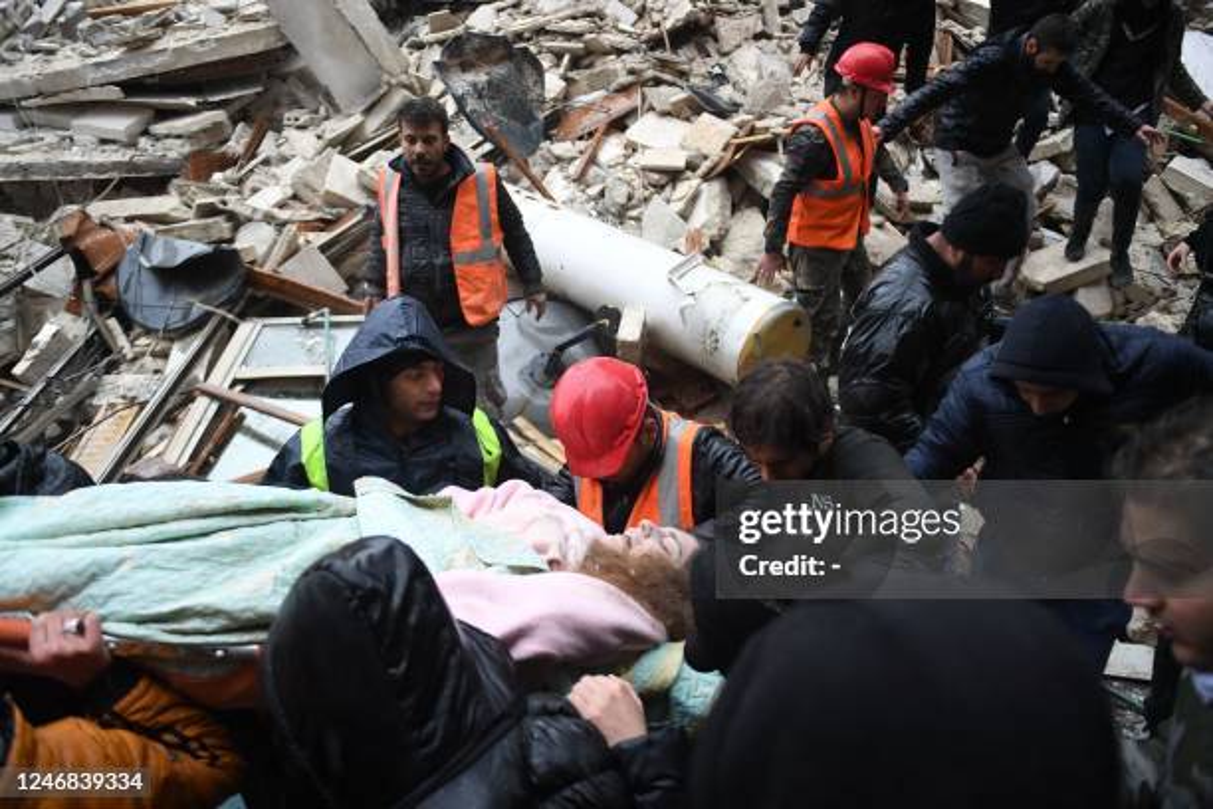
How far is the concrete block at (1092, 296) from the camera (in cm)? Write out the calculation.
Opposite edges: (1077, 300), (1112, 288)
Real size: about 25.7 cm
Size in pixels = sqrt((1112 - 1077)^2 + (300 - 288)^2) = 37 px
Focal length: about 850 px
Distance from the camera = focal length * real size / size in pixels = 850 * 25.7 / 37 = 590.4 cm
